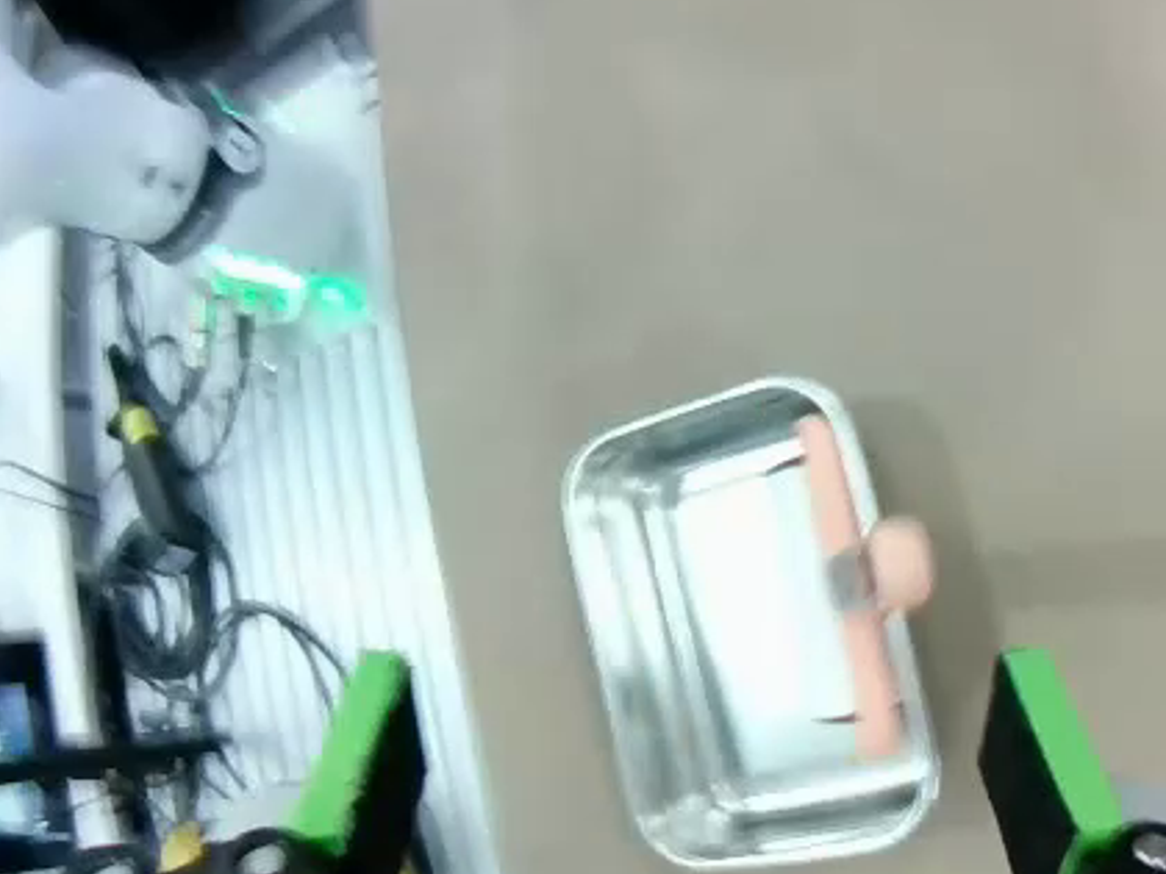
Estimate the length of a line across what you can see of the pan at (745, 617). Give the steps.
Actual size ~ 18.7 cm
Opposite edges: (714, 398), (820, 857)
Size in pixels = sqrt((820 - 714)**2 + (857 - 398)**2) = 471 px
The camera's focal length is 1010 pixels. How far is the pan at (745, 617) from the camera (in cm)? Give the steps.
Depth = focal length * actual size / size in pixels = 1010 * 18.7 / 471 = 40.1 cm
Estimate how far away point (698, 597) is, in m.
0.452
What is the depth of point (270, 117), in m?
0.774
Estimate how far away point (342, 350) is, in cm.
75.7
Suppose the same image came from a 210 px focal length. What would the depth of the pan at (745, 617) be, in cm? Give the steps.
Depth = focal length * actual size / size in pixels = 210 * 18.7 / 471 = 8.3 cm
